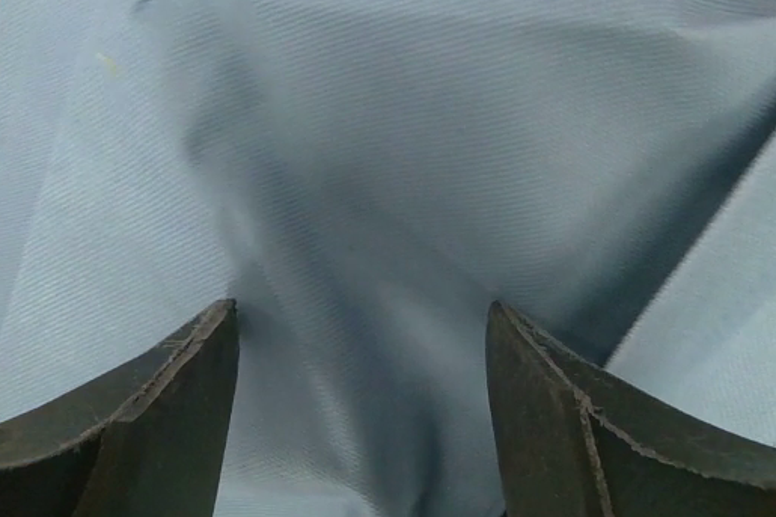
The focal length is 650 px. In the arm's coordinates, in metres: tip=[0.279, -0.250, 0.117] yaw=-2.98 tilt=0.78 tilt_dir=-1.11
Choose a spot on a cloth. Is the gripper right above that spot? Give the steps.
Cloth: pixel (377, 98)
Going straight down, the gripper lands at: (362, 316)
Error right in the image ~ 0.005 m
Error up in the image ~ 0.048 m
Image right, in the arm's axes = (cos(yaw), sin(yaw)) = (cos(-2.98), sin(-2.98)) = (-0.987, -0.161)
Image up, in the arm's axes = (-sin(yaw), cos(yaw)) = (0.161, -0.987)
Move = error right * image right + error up * image up = 0.005 * (-0.987, -0.161) + 0.048 * (0.161, -0.987) = (0.003, -0.048) m
Target = tip + move = (0.279, -0.250) + (0.003, -0.048) = (0.282, -0.298) m
Length of the move = sqrt(0.003**2 + (-0.048)**2) = 0.048 m
Lined up (within 0.02 m)? 0.048 >= 0.02, so no
